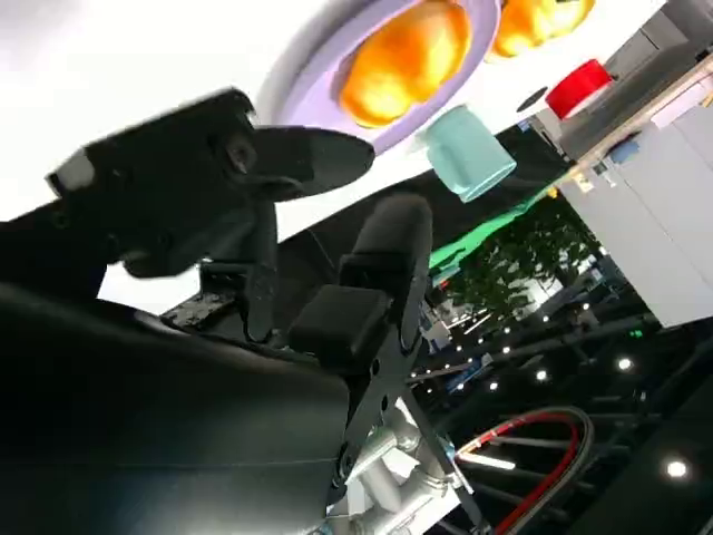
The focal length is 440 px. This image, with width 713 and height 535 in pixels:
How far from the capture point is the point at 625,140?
2132 mm

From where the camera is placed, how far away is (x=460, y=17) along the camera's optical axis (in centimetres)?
28.7

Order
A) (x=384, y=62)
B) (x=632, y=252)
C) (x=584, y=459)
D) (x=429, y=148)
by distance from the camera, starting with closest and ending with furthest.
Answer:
(x=384, y=62) < (x=429, y=148) < (x=632, y=252) < (x=584, y=459)

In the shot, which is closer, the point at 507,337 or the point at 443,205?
the point at 443,205

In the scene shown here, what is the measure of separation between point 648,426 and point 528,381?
5.008 feet

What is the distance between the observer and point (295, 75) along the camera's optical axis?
285mm

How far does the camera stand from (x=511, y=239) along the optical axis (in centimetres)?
433.9

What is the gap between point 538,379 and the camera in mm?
5261

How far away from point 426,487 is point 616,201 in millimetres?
1904

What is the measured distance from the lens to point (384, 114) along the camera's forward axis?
1.036 ft

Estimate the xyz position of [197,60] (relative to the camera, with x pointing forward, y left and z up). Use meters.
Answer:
(0.225, 0.083, 0.110)

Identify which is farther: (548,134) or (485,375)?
(485,375)

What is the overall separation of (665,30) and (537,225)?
2.685 m

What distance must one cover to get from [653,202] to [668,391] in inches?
94.90

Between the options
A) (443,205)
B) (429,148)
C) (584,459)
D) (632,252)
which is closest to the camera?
(429,148)

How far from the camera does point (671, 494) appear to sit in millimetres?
3137

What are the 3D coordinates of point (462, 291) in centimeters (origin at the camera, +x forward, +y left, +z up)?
(466.3, -112.8, -21.1)

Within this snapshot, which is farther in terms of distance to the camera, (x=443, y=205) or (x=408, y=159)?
(x=443, y=205)

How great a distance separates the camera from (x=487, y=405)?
5.481 metres

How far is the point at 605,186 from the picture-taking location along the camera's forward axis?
8.049 feet

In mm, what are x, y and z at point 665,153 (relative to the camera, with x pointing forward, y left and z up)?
(2074, -1481, 570)

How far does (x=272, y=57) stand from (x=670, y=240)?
272.2 cm

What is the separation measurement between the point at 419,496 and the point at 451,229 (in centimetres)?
111.6
